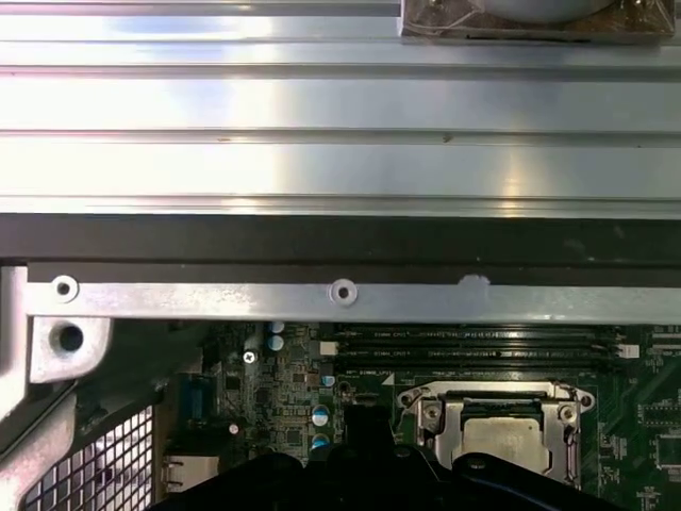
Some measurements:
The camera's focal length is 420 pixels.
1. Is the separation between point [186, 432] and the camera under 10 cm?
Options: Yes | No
No
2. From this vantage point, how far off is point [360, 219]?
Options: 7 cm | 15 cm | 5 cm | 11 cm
7 cm
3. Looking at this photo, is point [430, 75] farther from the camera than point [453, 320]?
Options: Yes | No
Yes
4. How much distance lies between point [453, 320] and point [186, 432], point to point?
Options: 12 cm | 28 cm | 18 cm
18 cm
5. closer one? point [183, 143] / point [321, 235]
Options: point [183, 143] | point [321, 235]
point [321, 235]
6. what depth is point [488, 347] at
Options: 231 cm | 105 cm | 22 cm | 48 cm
22 cm
